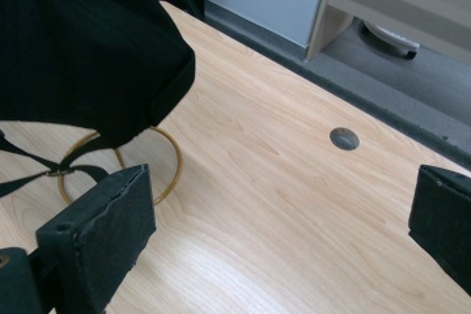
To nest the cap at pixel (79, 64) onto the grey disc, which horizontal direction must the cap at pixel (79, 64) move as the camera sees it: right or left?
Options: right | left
right
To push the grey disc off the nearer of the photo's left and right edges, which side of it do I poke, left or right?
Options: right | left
left
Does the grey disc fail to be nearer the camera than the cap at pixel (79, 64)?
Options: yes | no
yes
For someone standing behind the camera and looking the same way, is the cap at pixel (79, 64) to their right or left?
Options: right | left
left
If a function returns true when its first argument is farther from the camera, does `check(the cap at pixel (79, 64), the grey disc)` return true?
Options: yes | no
no
